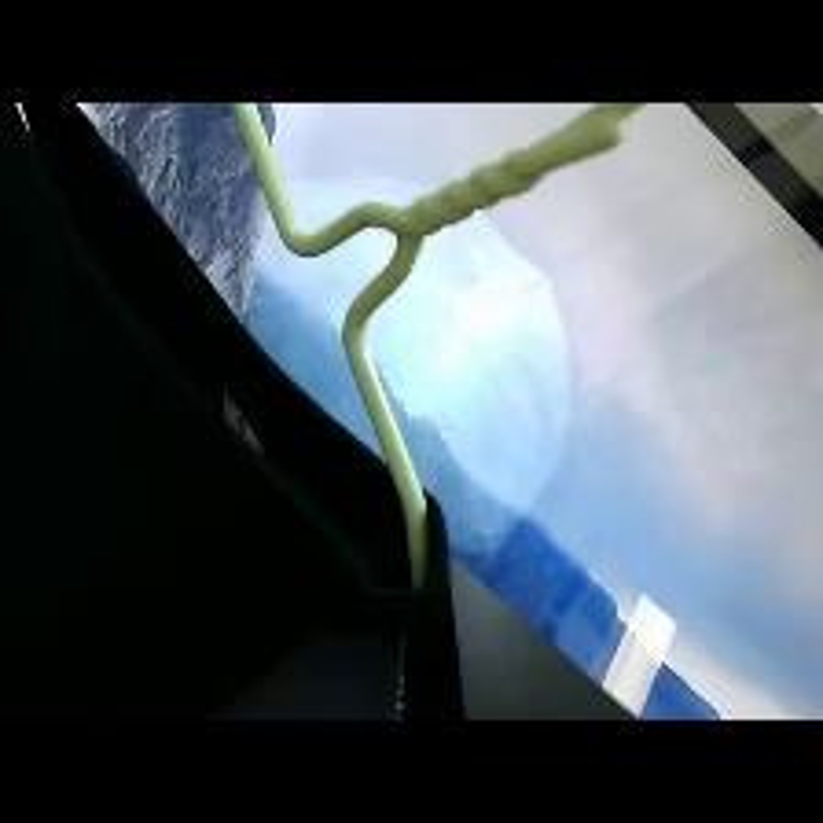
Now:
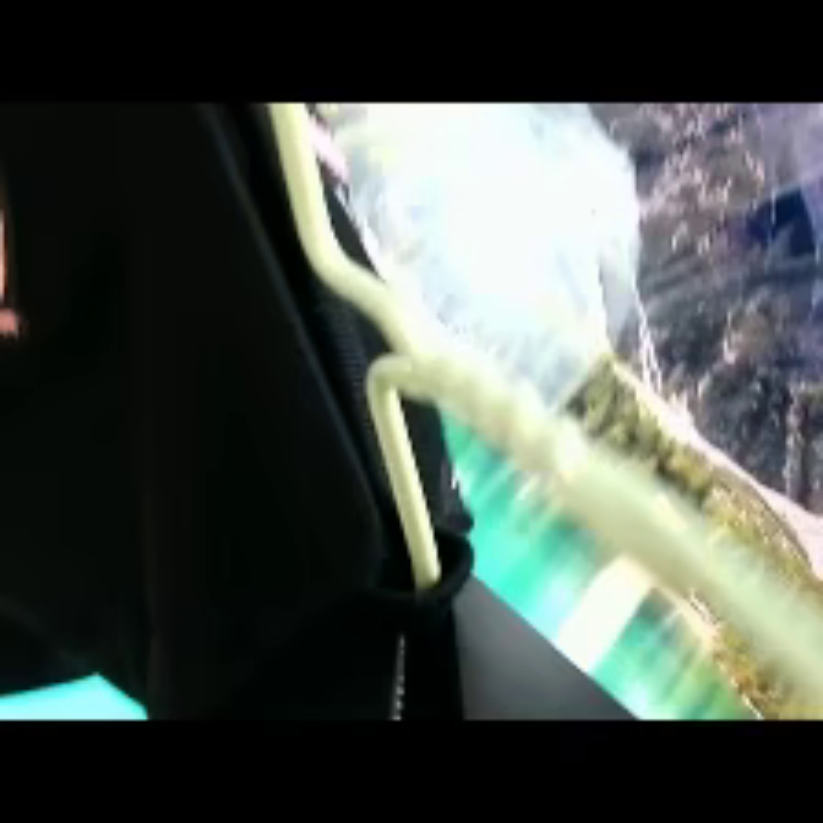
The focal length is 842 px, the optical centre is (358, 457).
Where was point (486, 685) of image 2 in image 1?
on the gripper
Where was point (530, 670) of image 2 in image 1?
on the gripper
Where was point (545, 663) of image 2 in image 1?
on the gripper
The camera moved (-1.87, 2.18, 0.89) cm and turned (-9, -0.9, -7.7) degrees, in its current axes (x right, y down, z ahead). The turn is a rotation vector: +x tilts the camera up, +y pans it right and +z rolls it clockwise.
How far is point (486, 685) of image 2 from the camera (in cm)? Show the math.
Same point in image 1: it moves with the camera, so can't triangulate
Estimated depth ≈ 11.3 cm
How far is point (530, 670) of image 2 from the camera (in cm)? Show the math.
Same point in image 1: it moves with the camera, so can't triangulate
Estimated depth ≈ 11.6 cm
